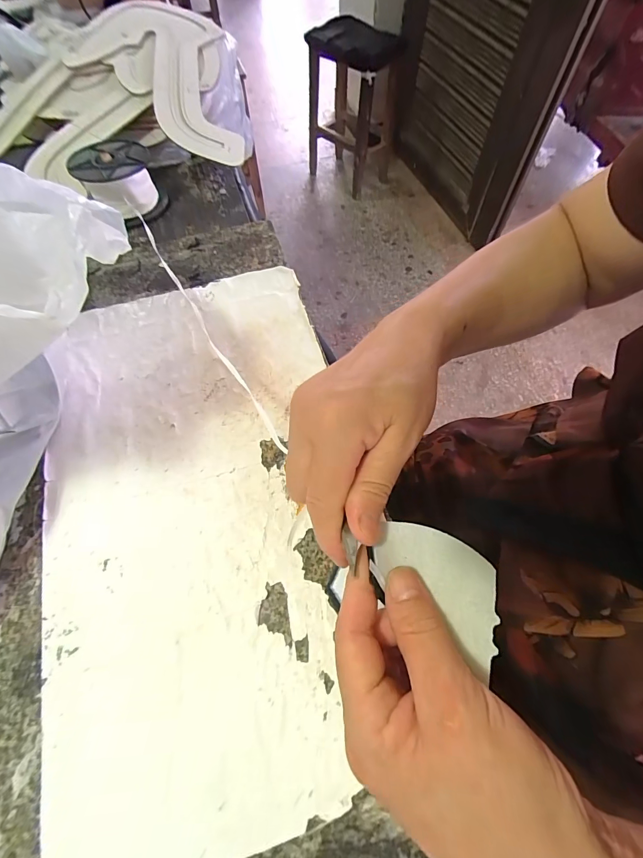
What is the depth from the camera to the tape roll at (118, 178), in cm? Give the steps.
Edge pixels: (97, 143), (134, 225)
True size across the line of sight ≈ 11.3 cm
Size in pixels = √((134 − 97)² + (225 − 143)²) = 90 px
Focal length ≈ 360 px
Distance = focal length × true size / size in pixels = 360 × 11.3 / 90 = 45.2 cm
